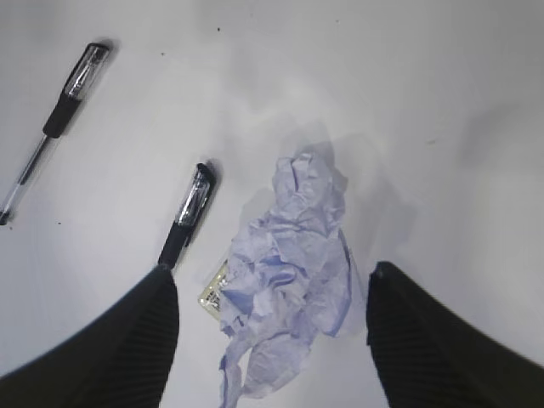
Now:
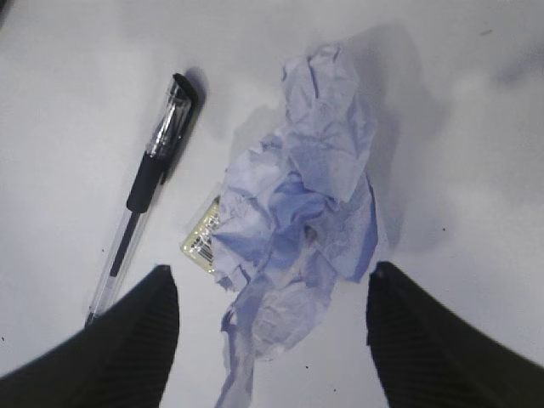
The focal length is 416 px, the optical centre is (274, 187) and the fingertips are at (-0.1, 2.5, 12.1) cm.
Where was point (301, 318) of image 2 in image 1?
[287, 364]
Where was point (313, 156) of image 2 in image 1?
[288, 236]
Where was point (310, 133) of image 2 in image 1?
[288, 218]
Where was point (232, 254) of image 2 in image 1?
[233, 307]
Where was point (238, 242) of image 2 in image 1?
[239, 298]
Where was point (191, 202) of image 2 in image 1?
[208, 262]
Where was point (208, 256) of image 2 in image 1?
[218, 307]
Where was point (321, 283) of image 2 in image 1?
[304, 336]
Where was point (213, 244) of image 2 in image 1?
[221, 298]
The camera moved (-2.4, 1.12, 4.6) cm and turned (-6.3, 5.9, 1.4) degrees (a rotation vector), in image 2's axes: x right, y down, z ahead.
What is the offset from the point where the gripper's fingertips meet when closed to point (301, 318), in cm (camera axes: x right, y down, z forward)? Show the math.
In image 1: (287, 364)
Lens distortion: small
Without the rotation = (287, 364) rotated by (6.3, -5.9, -1.4) degrees = (248, 313)
Disparity in x = 248 - 301 = -53 px
Pixels from centre = 248 - 274 = -26 px
Depth = (focal length * move right - pixels from centre * move ahead) / disparity = (416 * (-2.4) - (-26) * 4.6) / (-53) = (-998.4 - (-119.6)) / (-53) = -878.8 / (-53) = 16.6 cm
Right of the camera = (x - centre x) * depth / focal length = (301 - 274) * 16.6 / 416 = 1.1 cm
Down from the camera = (y - centre y) * depth / focal length = (318 - 187) * 16.6 / 416 = 5.2 cm
From the fingertips = (right, down, depth) - fingertips = (1.1, 5.2, 16.6) - (-0.1, 2.5, 12.1) = (1.2, 2.7, 4.5) cm
Between the fingers? no
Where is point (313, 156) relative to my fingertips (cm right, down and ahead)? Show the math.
In image 1: (288, 236)
Lens distortion: small
Without the rotation = (288, 236) rotated by (6.3, -5.9, -1.4) degrees = (246, 190)
Disparity in x = 246 - 313 = -67 px
Pixels from centre = 246 - 274 = -28 px
Depth = (focal length * move right - pixels from centre * move ahead) / disparity = (416 * (-2.4) - (-28) * 4.6) / (-67) = (-998.4 - (-128.8)) / (-67) = -869.6 / (-67) = 13.0 cm
Right of the camera = (x - centre x) * depth / focal length = (313 - 274) * 13.0 / 416 = 1.2 cm
Down from the camera = (y - centre y) * depth / focal length = (156 - 187) * 13.0 / 416 = -1.0 cm
From the fingertips = (right, down, depth) - fingertips = (1.2, -1.0, 13.0) - (-0.1, 2.5, 12.1) = (1.3, -3.5, 0.9) cm
Between the fingers? no
